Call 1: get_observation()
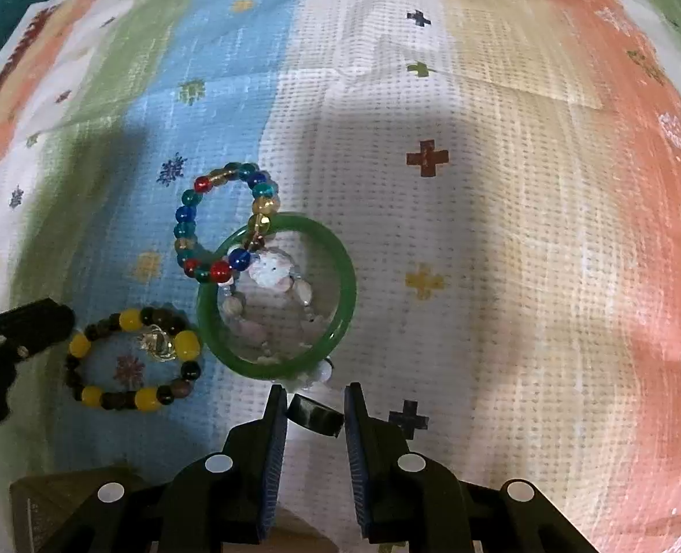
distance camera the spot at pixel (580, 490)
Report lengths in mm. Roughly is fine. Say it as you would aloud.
one hundred eleven millimetres
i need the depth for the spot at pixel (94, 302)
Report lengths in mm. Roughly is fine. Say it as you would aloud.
one hundred seventy-one millimetres
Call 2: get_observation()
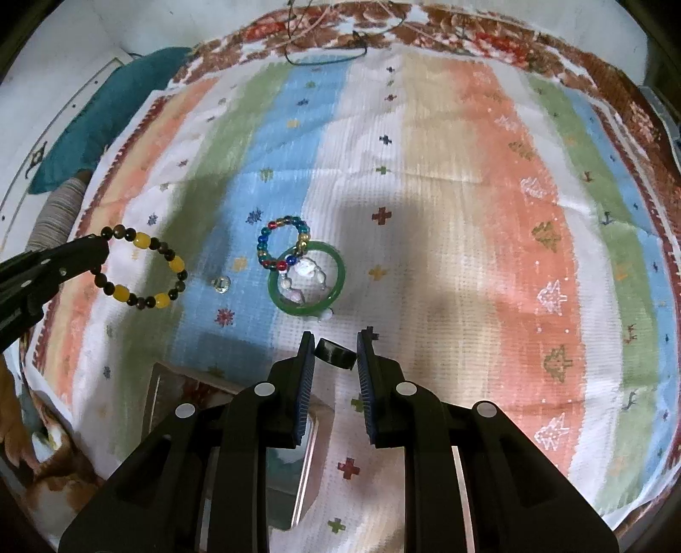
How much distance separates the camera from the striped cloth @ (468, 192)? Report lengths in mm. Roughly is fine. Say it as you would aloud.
two hundred forty-seven millimetres
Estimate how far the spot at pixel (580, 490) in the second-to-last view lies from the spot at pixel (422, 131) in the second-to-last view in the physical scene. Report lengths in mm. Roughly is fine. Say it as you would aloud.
one hundred eighty-six millimetres
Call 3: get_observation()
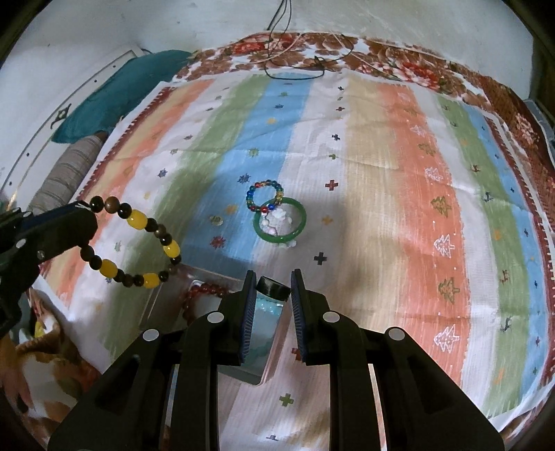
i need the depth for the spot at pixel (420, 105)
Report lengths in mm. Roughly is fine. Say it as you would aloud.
four hundred five millimetres
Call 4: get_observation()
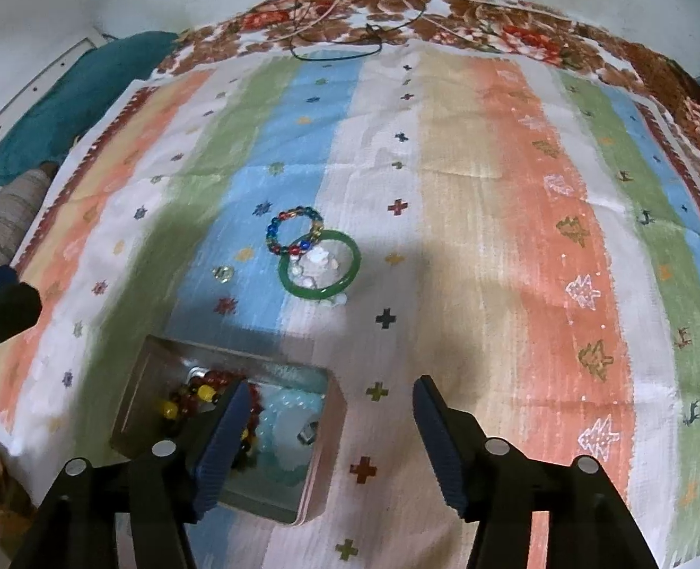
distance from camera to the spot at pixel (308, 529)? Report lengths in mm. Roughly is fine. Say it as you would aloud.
one hundred seventy-two millimetres
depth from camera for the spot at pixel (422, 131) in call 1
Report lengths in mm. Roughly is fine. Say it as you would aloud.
one hundred sixty-three millimetres
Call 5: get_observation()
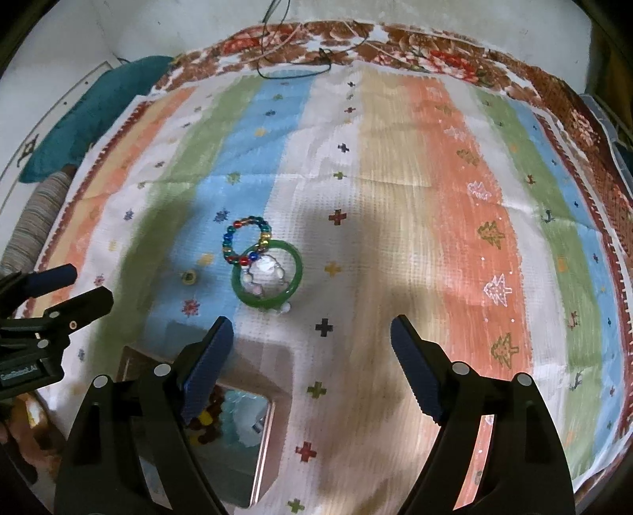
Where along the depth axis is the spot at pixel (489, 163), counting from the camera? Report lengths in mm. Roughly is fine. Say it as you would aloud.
two hundred eighty-nine millimetres
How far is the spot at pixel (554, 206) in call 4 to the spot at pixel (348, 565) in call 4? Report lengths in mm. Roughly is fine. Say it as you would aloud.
three hundred seventy-four millimetres
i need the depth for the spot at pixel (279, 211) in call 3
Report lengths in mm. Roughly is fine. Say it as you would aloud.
three hundred millimetres
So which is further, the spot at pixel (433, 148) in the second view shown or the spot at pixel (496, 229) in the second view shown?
the spot at pixel (433, 148) in the second view shown
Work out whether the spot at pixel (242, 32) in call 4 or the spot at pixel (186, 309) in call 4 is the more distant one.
the spot at pixel (242, 32) in call 4
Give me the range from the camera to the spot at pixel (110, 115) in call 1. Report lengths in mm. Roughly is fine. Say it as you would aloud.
two hundred ten millimetres
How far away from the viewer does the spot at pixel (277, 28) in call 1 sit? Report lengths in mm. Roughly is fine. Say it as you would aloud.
one hundred ninety-eight millimetres
